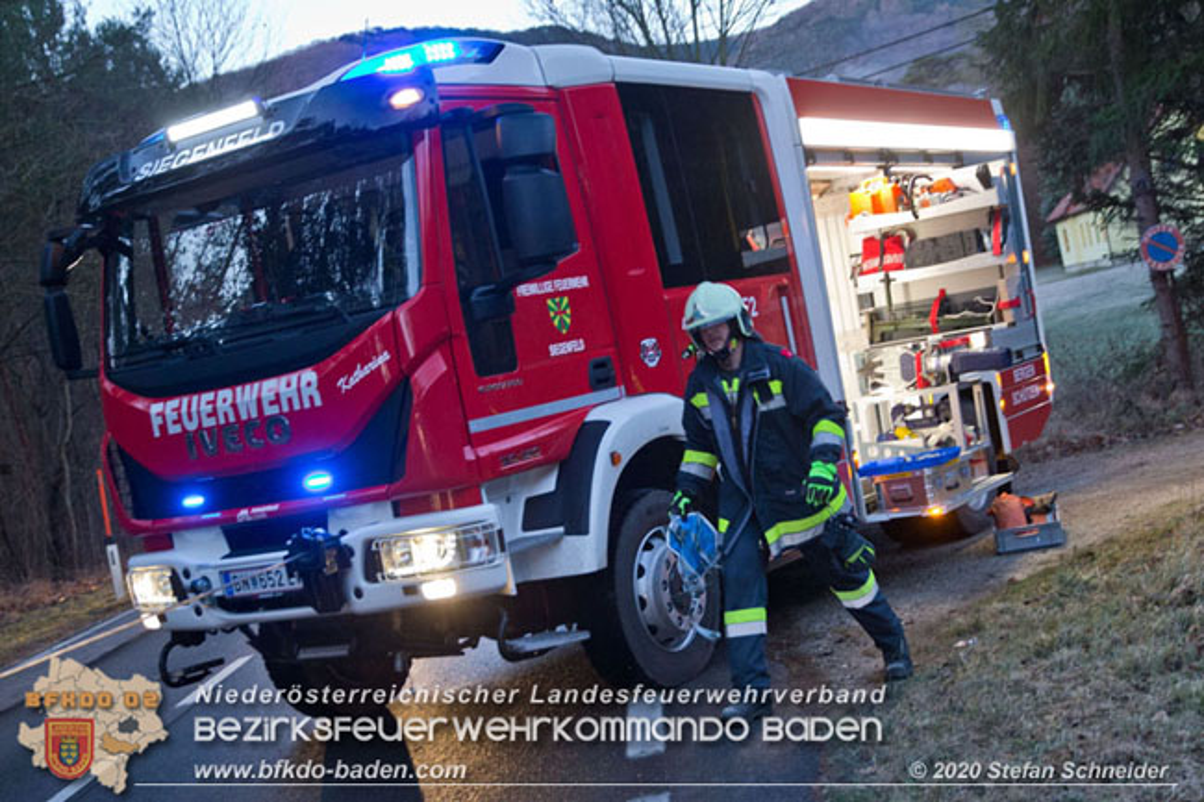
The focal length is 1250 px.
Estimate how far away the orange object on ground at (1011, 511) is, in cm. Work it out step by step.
Opposite edges: (989, 511), (1025, 511)
True span ≈ 24.9 cm
Span in pixels = 1025 − 989 = 36 px
Distance from the camera = focal length × true span / span in pixels = 1250 × 24.9 / 36 = 864.6 cm
